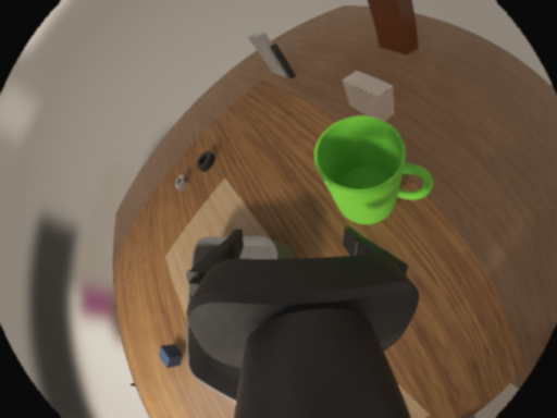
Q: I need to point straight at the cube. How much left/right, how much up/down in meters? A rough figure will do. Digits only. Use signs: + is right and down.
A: (-0.25, +0.31)
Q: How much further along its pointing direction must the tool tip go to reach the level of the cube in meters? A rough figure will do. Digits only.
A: 0.03
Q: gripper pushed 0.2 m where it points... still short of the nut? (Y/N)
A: Y
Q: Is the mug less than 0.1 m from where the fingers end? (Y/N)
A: N
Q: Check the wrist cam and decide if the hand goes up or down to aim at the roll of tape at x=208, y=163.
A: up
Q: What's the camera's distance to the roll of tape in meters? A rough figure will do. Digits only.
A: 0.43
